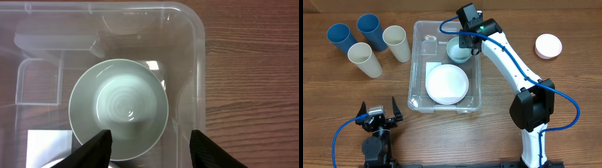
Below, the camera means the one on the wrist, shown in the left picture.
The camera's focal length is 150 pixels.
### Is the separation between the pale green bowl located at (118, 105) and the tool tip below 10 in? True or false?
True

